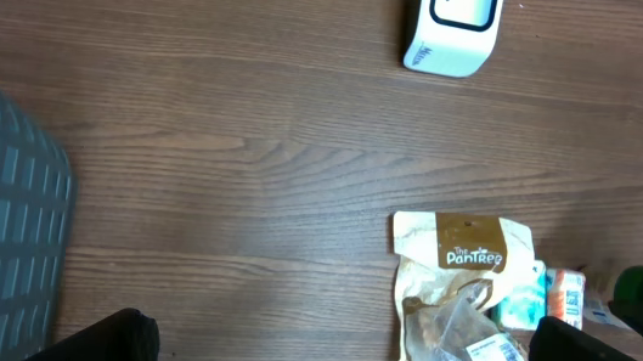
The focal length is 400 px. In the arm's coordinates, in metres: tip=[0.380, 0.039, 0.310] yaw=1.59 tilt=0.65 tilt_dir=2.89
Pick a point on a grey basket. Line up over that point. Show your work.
Grey basket: at (12, 179)
Going straight down, the gripper lands at: (276, 278)
Error right in the picture ≈ -0.179 m
Error up in the picture ≈ 0.068 m
Picture right, in the arm's axes = (cos(yaw), sin(yaw)) = (cos(1.59), sin(1.59)) = (-0.019, 1.000)
Picture up, in the arm's axes = (-sin(yaw), cos(yaw)) = (-1.000, -0.019)
Move = error right × picture right + error up × picture up = -0.179 × (-0.019, 1.000) + 0.068 × (-1.000, -0.019) = (-0.065, -0.180) m
New position = tip + move = (0.380, 0.039) + (-0.065, -0.180) = (0.315, -0.141) m
Distance to move = √((-0.065)² + (-0.180)²) = 0.191 m
Lined up before the move (within 0.02 m)? 0.191 ≥ 0.02, so no
